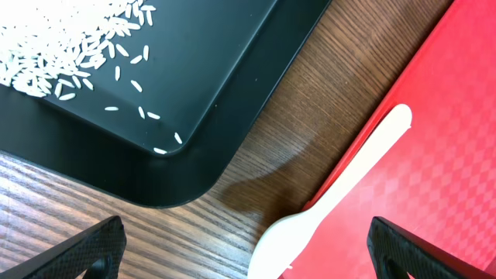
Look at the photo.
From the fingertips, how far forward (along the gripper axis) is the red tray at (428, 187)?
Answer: 105 mm
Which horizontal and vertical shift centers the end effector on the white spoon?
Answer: Right by 23 mm; down by 44 mm
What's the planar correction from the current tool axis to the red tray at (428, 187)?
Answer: Right by 155 mm; down by 59 mm
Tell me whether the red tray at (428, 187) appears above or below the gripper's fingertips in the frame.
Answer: Above
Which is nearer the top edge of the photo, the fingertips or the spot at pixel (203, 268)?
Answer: The fingertips
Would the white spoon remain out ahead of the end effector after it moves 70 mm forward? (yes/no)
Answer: No
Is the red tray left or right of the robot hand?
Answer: Right
